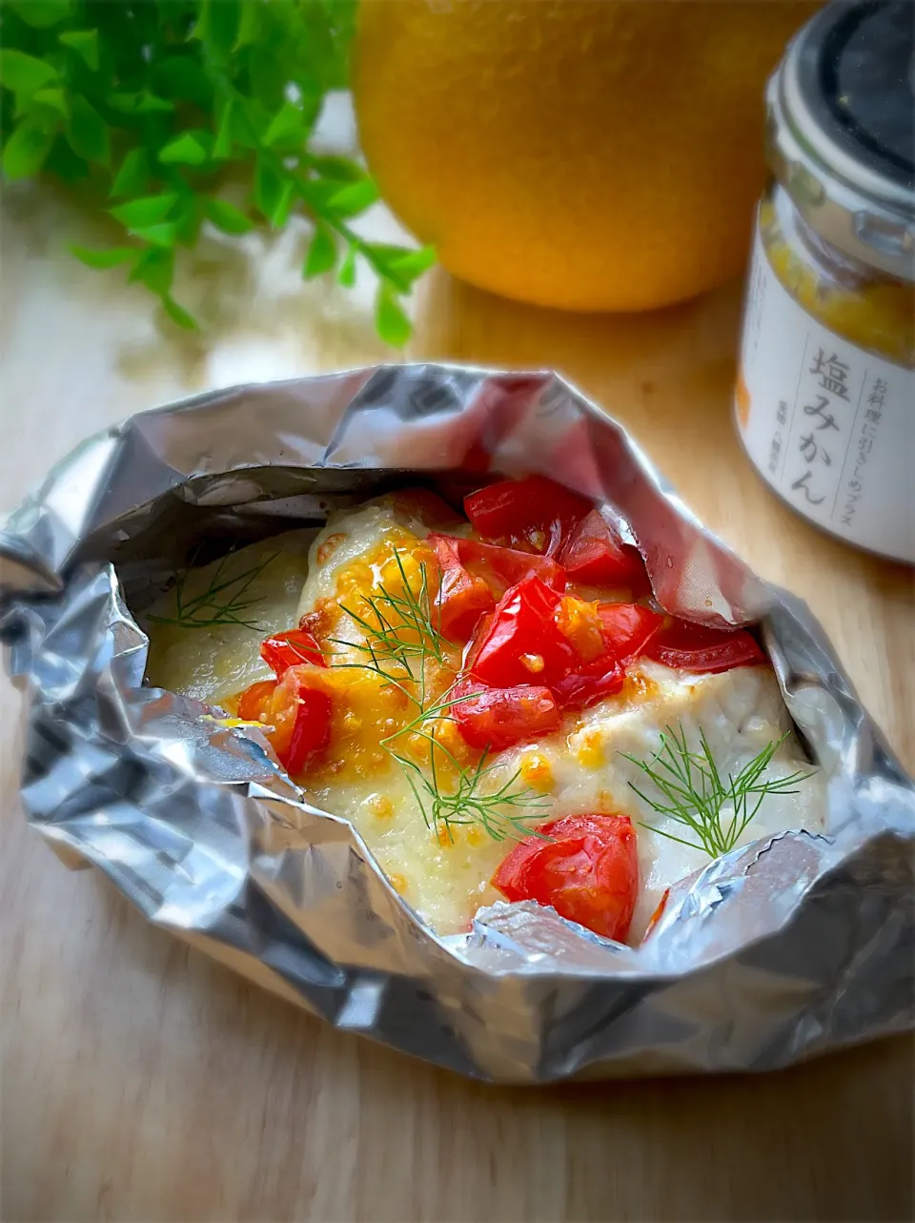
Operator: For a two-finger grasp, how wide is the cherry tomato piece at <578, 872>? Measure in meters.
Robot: My estimate is 0.024 meters.
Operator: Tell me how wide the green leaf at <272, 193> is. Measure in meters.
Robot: Roughly 0.009 meters.
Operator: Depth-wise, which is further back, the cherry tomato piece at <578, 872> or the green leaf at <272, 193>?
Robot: The green leaf lies farther out.
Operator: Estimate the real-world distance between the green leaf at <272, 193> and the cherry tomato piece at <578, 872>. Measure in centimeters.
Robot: They're about 20.0 centimeters apart.
